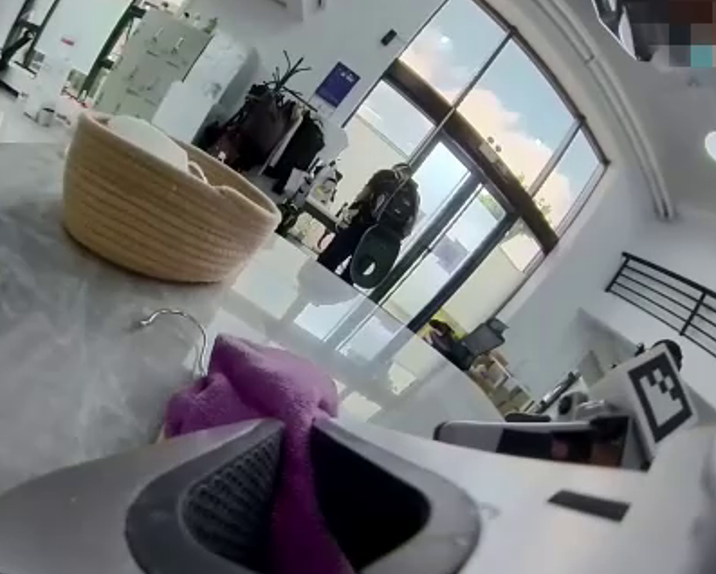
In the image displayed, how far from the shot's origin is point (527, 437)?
0.16 metres

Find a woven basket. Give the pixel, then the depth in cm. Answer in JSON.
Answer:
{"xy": [159, 204], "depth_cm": 15.2}

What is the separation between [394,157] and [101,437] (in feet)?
11.96

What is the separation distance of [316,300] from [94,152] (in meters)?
0.35

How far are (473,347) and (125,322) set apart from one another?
374.4cm

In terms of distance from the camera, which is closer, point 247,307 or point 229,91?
point 247,307

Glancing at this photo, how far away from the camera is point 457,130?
3.23 meters

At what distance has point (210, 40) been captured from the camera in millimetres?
1803

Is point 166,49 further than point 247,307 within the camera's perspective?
Yes

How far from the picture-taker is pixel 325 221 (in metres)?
2.36

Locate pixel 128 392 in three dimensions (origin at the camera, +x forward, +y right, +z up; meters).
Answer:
(0.104, -0.116, -0.057)

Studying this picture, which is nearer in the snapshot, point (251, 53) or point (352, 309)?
point (352, 309)

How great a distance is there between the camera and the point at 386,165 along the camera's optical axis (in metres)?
3.27

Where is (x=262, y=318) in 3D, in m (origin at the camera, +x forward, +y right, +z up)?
(0.266, -0.097, -0.033)

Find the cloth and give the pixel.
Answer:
(260,388)

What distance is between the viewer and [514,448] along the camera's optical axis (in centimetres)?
15.7

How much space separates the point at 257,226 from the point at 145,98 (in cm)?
310.5

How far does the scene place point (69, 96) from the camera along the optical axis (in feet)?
5.83

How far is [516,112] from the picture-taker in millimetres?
3287
